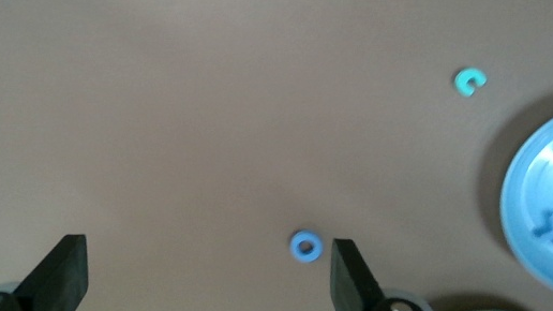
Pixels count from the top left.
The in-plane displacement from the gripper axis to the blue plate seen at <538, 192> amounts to 307 mm to the right and 48 mm down.
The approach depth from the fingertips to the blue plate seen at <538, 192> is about 237 mm.
